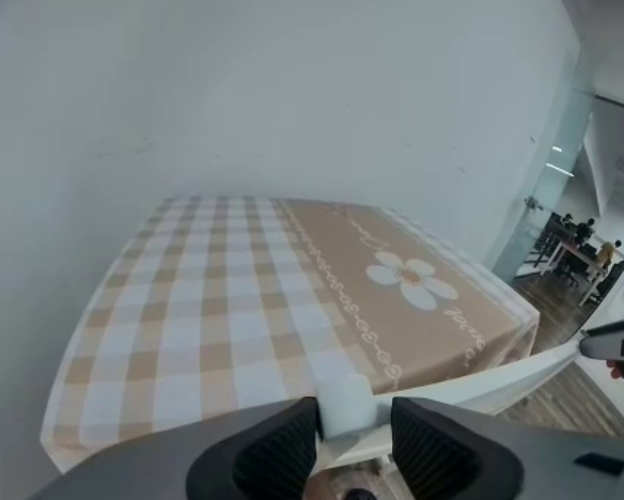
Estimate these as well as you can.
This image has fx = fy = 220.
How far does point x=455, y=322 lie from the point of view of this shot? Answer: Around 26.7 cm
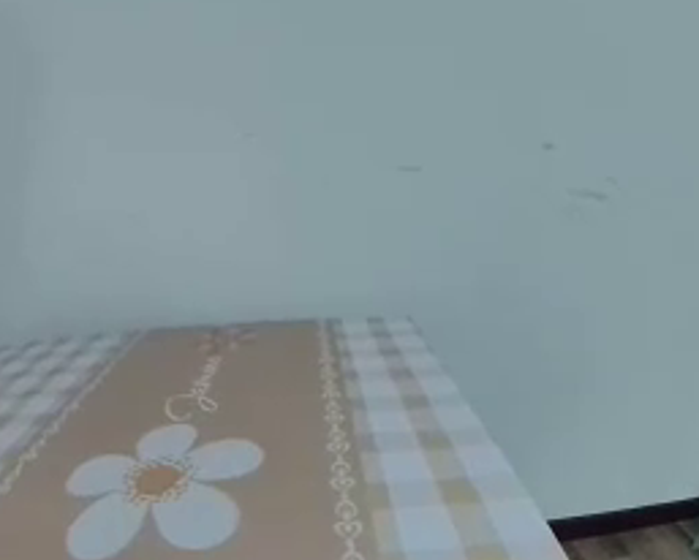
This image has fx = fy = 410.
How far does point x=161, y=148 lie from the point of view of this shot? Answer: Around 70.8 cm
